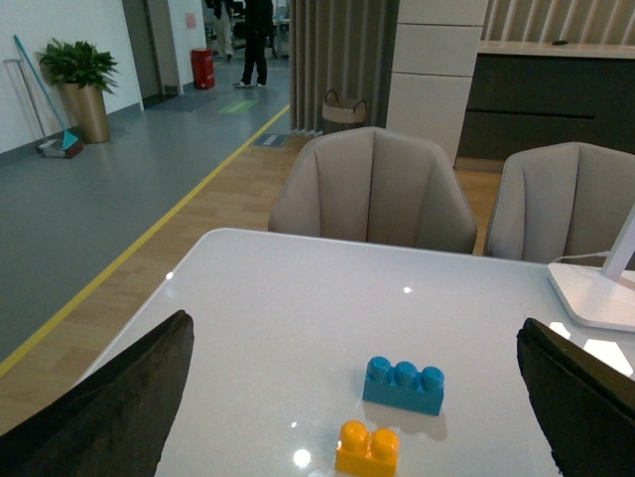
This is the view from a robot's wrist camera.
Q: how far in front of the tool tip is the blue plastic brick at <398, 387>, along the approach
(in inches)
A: ~9.5 inches
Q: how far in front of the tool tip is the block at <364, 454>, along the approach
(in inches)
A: ~6.1 inches
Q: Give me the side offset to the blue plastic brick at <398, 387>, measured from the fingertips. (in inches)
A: right by 3.5 inches
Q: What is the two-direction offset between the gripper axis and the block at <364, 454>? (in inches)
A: right by 1.5 inches, down by 12.0 inches
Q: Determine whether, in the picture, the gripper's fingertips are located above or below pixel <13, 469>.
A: above
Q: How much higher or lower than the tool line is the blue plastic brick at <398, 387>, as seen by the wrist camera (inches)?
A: down by 12.2 inches
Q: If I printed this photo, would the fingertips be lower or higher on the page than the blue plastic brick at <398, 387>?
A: higher
